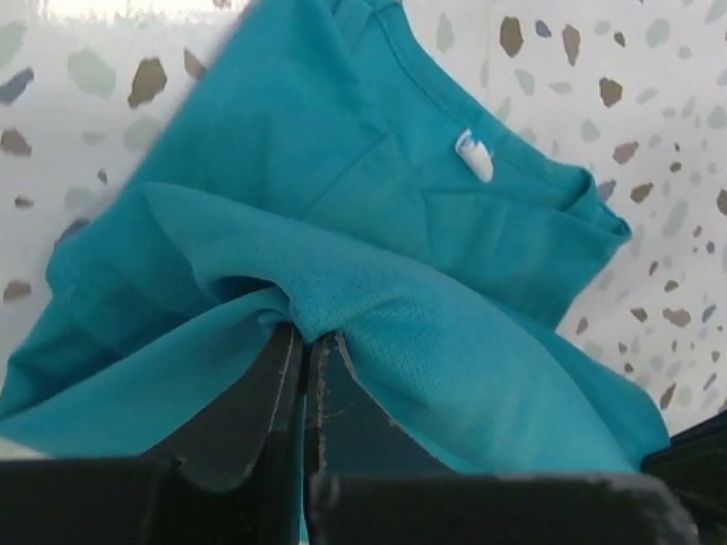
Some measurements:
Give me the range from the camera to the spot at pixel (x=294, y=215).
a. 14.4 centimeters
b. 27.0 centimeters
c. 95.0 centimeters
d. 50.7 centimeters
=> b.
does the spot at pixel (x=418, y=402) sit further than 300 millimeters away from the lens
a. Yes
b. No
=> b.
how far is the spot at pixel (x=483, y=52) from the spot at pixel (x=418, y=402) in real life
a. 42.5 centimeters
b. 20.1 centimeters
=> b.
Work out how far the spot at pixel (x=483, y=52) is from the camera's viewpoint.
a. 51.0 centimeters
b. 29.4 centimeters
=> b.
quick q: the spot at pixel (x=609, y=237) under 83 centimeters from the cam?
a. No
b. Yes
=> b.
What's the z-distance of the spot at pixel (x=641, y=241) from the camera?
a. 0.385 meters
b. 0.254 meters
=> a.
